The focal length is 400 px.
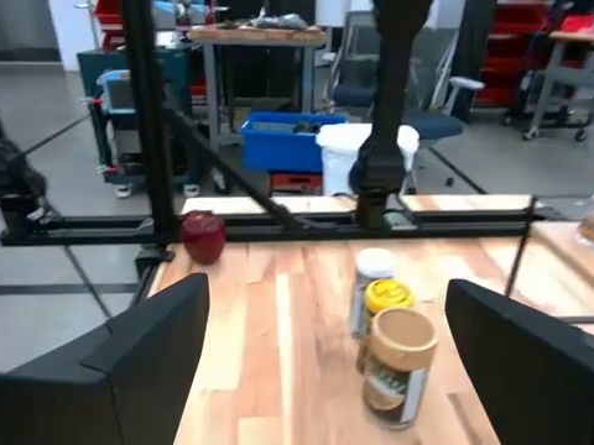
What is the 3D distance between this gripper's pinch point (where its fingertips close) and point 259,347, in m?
0.407

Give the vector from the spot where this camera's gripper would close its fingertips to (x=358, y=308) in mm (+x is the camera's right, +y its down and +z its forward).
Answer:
(65, 85, 379)

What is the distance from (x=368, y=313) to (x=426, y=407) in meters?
0.118

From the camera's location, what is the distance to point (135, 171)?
2.635 m

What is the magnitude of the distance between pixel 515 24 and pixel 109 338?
192.16 inches

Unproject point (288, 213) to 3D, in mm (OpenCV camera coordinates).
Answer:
(-14, -16, 697)

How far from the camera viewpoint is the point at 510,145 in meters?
3.842

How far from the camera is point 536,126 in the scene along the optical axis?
395.4cm

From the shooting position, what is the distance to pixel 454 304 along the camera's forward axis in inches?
4.05

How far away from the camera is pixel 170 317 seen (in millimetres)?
79

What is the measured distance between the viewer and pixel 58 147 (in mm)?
3488

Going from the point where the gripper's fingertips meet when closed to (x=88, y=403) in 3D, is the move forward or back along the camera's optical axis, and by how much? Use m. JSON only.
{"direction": "back", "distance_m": 0.056}

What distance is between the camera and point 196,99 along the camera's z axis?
2.719 metres

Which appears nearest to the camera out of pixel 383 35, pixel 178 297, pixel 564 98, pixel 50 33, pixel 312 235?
pixel 178 297

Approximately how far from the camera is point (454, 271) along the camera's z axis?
2.104ft

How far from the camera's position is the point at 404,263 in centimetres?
66.0

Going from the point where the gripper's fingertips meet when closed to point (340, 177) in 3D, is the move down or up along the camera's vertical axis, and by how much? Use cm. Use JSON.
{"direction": "up", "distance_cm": 23.0}

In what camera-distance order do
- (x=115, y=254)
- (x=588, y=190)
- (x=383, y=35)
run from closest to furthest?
(x=383, y=35)
(x=115, y=254)
(x=588, y=190)

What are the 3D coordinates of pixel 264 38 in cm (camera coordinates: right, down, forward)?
(-18.7, -103.7, 226.6)

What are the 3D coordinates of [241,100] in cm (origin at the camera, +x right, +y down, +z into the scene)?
(-46.1, -101.6, 335.2)

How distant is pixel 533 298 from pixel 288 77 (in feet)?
9.499

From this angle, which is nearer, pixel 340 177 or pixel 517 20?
pixel 340 177

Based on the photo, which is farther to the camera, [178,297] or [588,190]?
[588,190]

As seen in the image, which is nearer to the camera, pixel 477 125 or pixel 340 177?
pixel 340 177

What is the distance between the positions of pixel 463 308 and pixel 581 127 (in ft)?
16.359

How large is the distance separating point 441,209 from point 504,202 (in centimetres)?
15.9

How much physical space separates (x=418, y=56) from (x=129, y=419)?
386.4 centimetres
